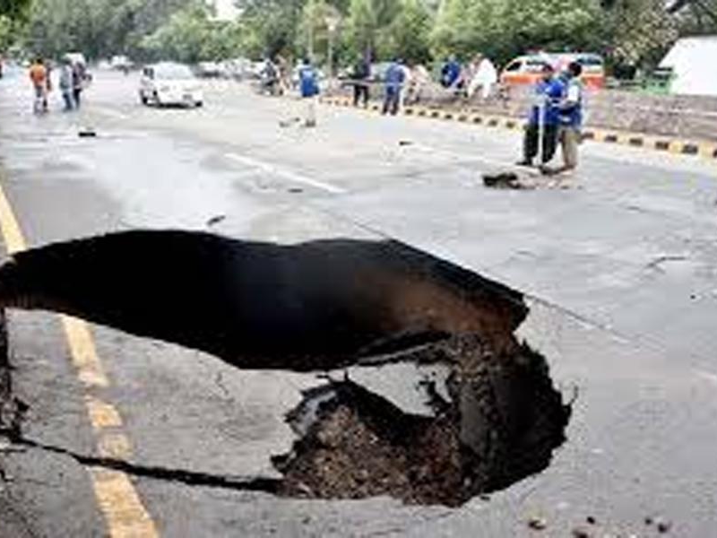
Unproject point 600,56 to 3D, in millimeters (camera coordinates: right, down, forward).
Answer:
(9569, -8436, 41364)

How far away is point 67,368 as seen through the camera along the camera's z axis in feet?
18.5

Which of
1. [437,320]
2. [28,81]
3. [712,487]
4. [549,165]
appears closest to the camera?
[712,487]

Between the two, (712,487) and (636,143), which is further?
(636,143)

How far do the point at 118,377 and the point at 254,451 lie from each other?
1.24 meters

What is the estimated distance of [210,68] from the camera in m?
75.7

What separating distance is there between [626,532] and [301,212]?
7.17m

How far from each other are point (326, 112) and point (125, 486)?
87.4ft

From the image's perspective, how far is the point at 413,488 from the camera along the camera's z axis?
15.9 feet

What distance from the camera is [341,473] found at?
488cm

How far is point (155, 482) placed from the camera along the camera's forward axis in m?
4.28

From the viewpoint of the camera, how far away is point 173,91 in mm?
30674

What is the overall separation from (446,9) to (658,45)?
9.16m

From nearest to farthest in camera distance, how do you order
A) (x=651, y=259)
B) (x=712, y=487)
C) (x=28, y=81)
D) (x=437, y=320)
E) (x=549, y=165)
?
(x=712, y=487) < (x=437, y=320) < (x=651, y=259) < (x=549, y=165) < (x=28, y=81)

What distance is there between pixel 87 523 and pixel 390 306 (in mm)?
4161

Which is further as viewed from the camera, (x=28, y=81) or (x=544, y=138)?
(x=28, y=81)

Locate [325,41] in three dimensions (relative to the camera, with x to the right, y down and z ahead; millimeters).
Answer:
(-1840, -12765, 58318)

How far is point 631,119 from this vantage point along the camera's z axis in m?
24.5

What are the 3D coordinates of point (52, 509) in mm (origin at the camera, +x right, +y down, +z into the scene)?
(-1175, 924, 3965)

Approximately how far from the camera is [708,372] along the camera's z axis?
600cm

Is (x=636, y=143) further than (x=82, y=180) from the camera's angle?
Yes

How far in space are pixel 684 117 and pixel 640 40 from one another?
1951 cm

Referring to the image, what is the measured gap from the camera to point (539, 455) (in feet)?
16.2
